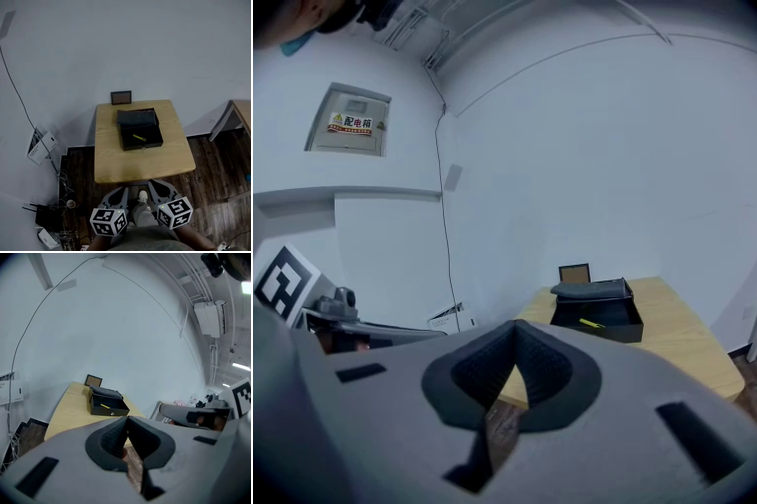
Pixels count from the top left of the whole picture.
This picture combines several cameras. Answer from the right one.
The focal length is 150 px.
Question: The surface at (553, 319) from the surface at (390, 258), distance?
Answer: 0.855 m

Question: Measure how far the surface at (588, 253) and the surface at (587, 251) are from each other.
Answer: 0.011 m

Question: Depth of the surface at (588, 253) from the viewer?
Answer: 0.645 m

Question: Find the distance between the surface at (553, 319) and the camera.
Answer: 0.412 m

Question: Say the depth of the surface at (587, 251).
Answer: 0.646 m

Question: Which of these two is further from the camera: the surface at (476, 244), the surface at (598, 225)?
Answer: the surface at (476, 244)

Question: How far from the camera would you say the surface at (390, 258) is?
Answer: 0.719 m

